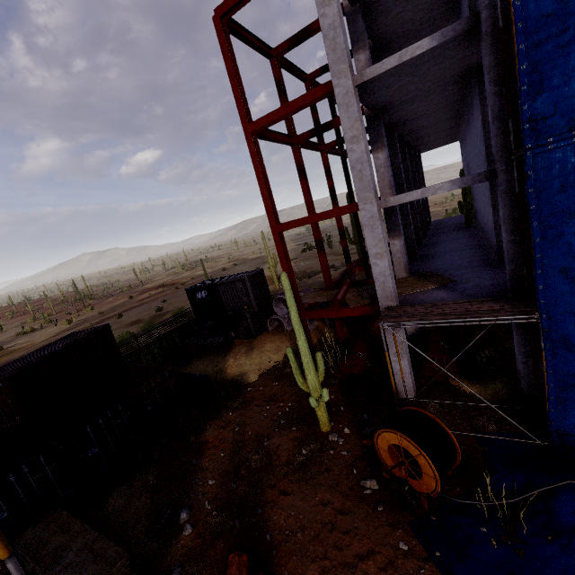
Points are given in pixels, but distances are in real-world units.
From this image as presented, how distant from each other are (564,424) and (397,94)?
39.9 feet

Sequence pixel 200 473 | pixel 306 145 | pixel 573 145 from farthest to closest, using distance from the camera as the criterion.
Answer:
1. pixel 306 145
2. pixel 200 473
3. pixel 573 145

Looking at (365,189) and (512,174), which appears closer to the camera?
(512,174)

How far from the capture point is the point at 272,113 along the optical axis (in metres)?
10.7

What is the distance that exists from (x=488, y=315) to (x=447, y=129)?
20.4 metres

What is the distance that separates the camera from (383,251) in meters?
10.2

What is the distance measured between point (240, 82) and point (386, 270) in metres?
9.25

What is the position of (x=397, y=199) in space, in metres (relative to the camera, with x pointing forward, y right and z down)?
(9.78, 3.74, -2.98)

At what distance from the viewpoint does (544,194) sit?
21.2 feet

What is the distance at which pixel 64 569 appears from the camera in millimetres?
7367

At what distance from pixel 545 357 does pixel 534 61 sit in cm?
681

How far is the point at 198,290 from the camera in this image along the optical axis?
22.5 m

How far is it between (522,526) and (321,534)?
4650 millimetres

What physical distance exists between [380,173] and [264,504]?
13492mm

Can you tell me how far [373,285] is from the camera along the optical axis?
13852 millimetres

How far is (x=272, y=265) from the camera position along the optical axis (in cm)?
4591

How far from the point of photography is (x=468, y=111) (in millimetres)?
15930

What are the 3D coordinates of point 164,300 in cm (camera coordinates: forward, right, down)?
(6838, -2917, 310)

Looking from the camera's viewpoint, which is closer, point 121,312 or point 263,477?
point 263,477

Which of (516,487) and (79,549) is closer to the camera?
(516,487)

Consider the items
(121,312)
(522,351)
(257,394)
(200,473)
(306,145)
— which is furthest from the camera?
(121,312)

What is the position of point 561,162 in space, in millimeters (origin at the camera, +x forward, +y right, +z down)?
(6180, 5900, -2694)

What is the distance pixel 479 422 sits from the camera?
9.34 meters
